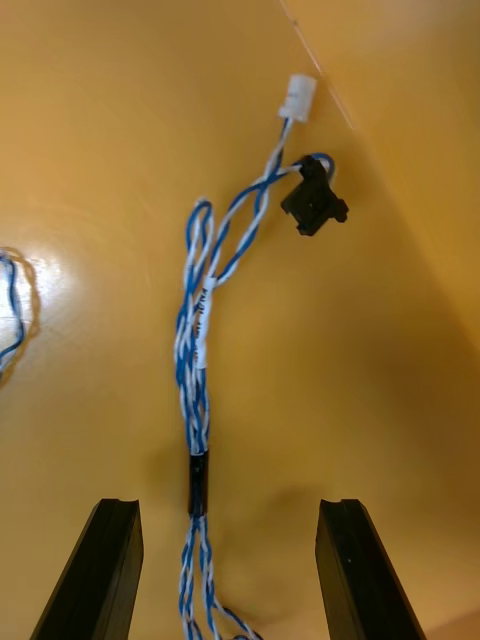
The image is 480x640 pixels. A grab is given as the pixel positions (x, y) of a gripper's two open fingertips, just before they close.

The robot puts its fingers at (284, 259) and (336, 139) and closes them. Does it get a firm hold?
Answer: Yes

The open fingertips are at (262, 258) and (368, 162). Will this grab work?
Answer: Yes

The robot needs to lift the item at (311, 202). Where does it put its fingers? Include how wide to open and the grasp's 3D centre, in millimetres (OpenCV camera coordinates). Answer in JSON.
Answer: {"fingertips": [[250, 241], [360, 160]], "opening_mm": 29, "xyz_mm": [16, -26, 88]}

